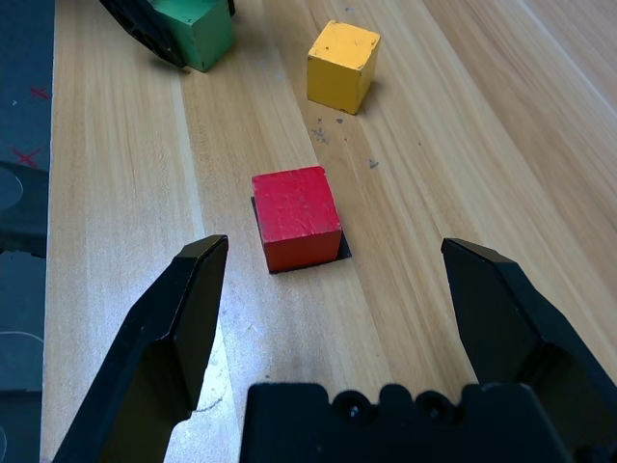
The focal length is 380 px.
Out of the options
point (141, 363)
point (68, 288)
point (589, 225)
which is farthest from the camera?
point (589, 225)

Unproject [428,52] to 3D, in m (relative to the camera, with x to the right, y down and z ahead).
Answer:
(0.101, -0.143, 0.302)

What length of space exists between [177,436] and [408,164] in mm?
205

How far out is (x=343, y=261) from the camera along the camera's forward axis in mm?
219

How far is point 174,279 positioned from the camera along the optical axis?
0.094m

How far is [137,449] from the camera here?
7.0 centimetres

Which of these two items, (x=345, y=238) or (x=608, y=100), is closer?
(x=345, y=238)

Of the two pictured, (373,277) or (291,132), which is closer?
(373,277)

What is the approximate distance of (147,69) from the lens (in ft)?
0.945

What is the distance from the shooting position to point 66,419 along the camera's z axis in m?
0.180

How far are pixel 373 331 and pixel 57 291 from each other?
0.175 meters

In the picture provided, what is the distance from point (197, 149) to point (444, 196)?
0.165 m

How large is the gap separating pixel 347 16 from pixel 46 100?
144.4cm

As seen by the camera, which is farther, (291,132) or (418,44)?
(418,44)

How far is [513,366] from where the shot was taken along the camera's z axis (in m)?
0.086

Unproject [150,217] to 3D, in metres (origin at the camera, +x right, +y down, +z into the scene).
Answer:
(-0.093, -0.008, 0.231)

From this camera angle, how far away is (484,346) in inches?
3.95

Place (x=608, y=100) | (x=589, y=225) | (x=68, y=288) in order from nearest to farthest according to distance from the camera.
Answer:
1. (x=68, y=288)
2. (x=589, y=225)
3. (x=608, y=100)

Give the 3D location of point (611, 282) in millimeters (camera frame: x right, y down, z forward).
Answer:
(176, 29, 214)

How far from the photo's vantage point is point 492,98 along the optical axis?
279 mm

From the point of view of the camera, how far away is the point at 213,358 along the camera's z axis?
19.4 centimetres

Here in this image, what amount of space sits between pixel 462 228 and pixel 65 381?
0.764 ft

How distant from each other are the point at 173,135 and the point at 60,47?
5.30 inches
